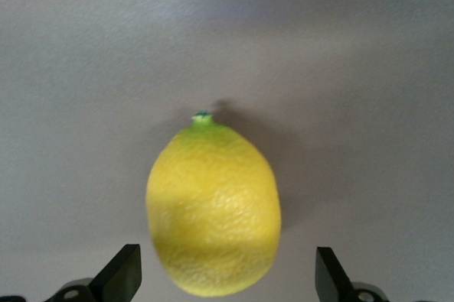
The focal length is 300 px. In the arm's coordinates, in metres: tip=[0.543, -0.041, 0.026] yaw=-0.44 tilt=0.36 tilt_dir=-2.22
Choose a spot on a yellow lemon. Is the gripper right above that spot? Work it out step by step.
Yellow lemon: pixel (213, 207)
Spot straight below the gripper: (230, 251)
Error right in the picture ≈ 0.000 m
Error up in the picture ≈ 0.058 m
Picture right, in the arm's axes = (cos(yaw), sin(yaw)) = (cos(-0.44), sin(-0.44)) = (0.905, -0.426)
Picture up, in the arm's axes = (-sin(yaw), cos(yaw)) = (0.426, 0.905)
Move = error right * picture right + error up * picture up = 0.000 * (0.905, -0.426) + 0.058 * (0.426, 0.905) = (0.025, 0.052) m
Target = tip + move = (0.543, -0.041) + (0.025, 0.052) = (0.568, 0.011) m
Length of the move = sqrt(0.025^2 + 0.052^2) = 0.058 m
Lined up (within 0.02 m)? 0.058 >= 0.02, so no
